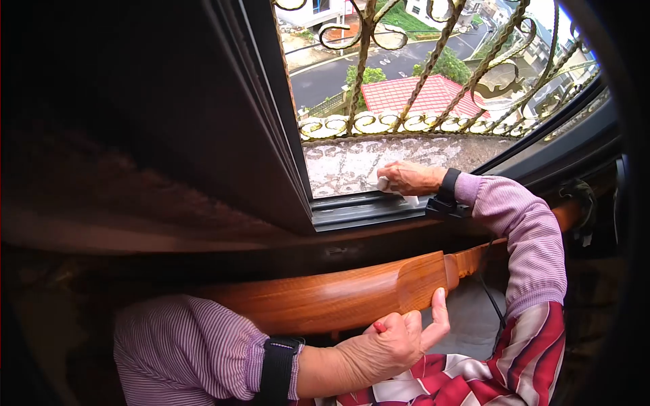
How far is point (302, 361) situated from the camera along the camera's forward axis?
12.7 cm

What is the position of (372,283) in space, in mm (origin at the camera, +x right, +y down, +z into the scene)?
(52, 65, 168)

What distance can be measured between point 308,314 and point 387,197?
14.72 inches

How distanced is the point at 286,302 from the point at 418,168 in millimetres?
302

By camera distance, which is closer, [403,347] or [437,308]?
[403,347]

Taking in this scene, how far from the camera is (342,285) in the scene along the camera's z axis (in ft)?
0.561

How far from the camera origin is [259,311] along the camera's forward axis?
16.3 cm

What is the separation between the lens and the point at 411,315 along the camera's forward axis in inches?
6.13

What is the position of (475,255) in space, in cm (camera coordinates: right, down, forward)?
(28.3, 8.2, 27.5)

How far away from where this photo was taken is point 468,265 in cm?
27.2

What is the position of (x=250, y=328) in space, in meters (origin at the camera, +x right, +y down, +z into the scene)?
(-0.050, 0.096, 0.140)

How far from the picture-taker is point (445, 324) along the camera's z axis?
14.2 centimetres

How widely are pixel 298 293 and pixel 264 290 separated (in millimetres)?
32

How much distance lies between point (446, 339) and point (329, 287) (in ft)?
2.274

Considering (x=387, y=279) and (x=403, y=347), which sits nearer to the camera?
(x=403, y=347)

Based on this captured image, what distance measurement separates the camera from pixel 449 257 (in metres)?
0.209

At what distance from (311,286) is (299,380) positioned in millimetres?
84

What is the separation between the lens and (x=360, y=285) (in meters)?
0.168

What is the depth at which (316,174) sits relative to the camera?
0.485 meters

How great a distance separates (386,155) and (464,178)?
0.812ft
